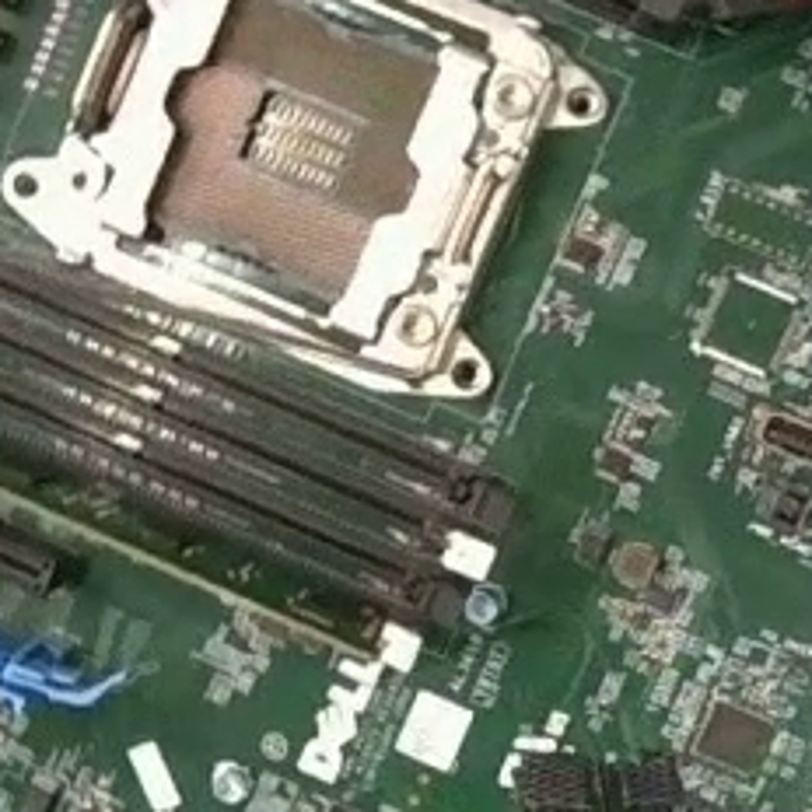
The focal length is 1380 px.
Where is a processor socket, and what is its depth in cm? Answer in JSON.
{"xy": [292, 162], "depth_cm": 26.6}
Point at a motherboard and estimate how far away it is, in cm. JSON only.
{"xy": [173, 337], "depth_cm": 26.8}
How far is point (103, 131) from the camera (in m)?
0.267
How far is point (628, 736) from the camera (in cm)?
26.8
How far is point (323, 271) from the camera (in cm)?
26.6
